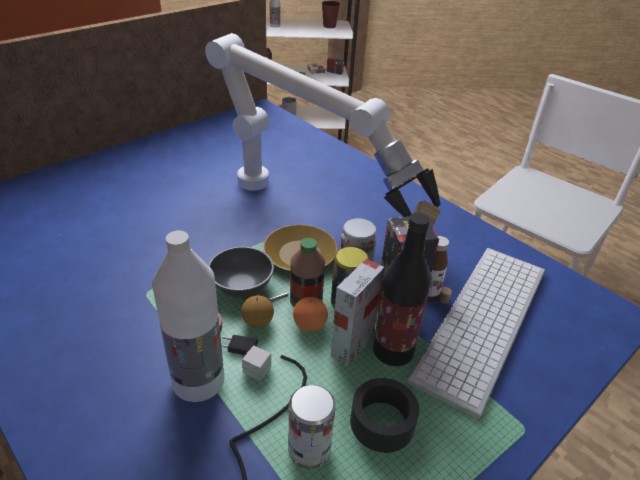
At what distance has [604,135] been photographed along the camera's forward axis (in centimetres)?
198.4

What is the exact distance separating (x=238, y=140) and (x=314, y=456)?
1035mm

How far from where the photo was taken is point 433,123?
3.561m

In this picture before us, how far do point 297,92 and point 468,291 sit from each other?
0.556 m

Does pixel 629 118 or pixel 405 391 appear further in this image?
pixel 629 118

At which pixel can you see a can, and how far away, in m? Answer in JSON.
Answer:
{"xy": [310, 426], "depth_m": 0.738}

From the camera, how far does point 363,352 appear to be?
0.990 m

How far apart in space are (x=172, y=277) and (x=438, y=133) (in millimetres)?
2967

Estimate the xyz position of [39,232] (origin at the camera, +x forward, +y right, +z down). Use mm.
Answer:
(1218, -631, -17)

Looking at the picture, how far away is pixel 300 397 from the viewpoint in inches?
30.11

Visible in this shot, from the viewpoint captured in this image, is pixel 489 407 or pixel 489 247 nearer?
pixel 489 407

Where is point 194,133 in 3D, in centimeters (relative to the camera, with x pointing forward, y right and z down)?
(161.3, -37.4, -31.7)

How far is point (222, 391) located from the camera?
2.986ft

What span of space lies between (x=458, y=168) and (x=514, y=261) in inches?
79.49

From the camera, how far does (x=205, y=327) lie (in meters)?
0.798

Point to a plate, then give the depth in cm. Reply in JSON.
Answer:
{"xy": [290, 243], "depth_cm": 122.0}

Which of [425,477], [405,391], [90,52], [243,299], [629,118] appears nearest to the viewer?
[425,477]

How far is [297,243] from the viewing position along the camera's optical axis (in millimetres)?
1221

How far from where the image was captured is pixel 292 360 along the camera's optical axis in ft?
3.148
